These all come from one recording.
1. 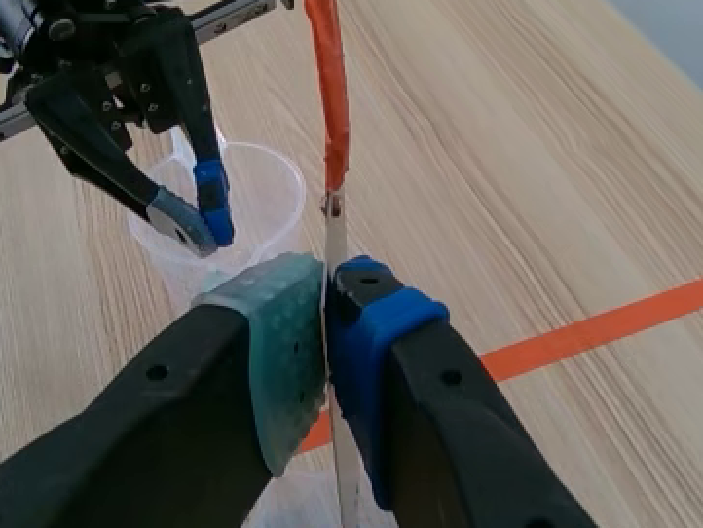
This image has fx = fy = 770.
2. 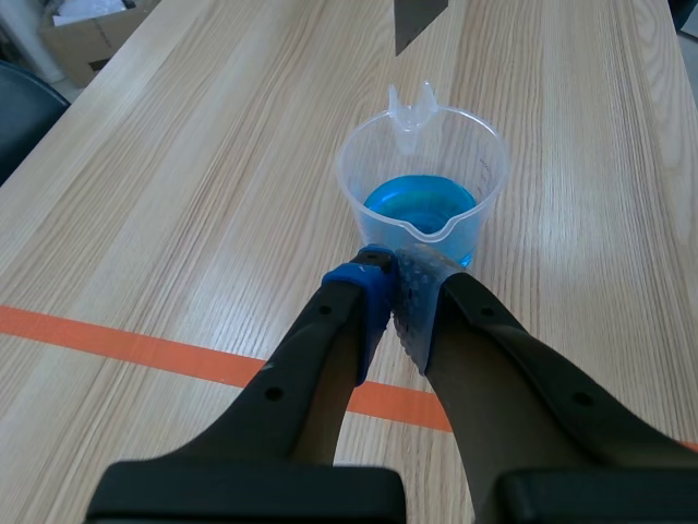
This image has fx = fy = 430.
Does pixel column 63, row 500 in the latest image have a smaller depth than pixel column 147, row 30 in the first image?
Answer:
yes
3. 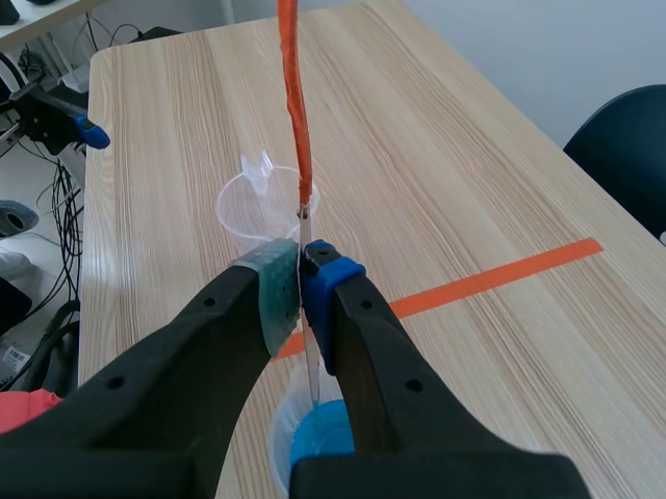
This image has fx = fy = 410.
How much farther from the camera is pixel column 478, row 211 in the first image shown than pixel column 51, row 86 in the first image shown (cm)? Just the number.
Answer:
21.5
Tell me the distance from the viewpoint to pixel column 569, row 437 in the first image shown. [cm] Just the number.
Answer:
40.5
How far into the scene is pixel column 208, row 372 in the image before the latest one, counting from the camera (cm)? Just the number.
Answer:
27.4
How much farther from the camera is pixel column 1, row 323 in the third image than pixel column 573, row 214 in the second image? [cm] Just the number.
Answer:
84.6
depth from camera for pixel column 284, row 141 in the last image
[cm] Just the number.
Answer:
55.1
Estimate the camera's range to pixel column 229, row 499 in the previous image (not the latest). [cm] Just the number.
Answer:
4.0
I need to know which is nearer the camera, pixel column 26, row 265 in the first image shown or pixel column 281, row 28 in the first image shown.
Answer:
pixel column 26, row 265 in the first image shown
